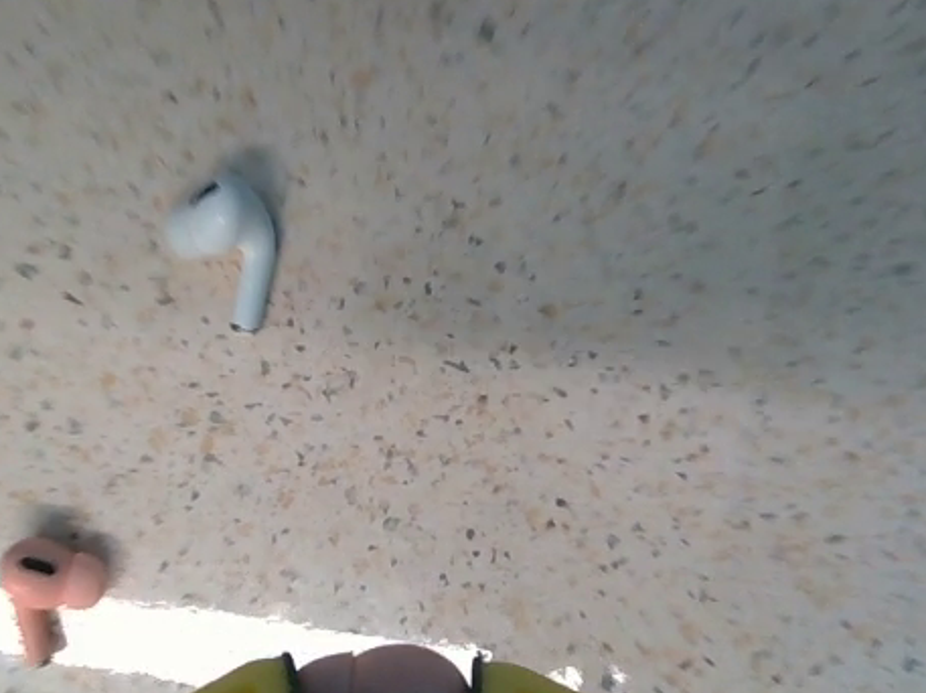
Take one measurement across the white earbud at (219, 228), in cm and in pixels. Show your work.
Real size ≈ 2.5 cm
Endpoints: (193, 194), (268, 292)
Size in pixels = √((268 - 193)² + (292 - 194)²) = 123 px
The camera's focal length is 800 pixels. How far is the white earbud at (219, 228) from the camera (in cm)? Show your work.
Distance from the camera = focal length × real size / size in pixels = 800 × 2.5 / 123 = 16.3 cm
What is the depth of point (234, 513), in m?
0.180
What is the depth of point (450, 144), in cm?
16.5
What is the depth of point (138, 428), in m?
0.178
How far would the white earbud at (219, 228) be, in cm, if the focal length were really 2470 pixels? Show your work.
Distance from the camera = focal length × real size / size in pixels = 2470 × 2.5 / 123 = 50.2 cm
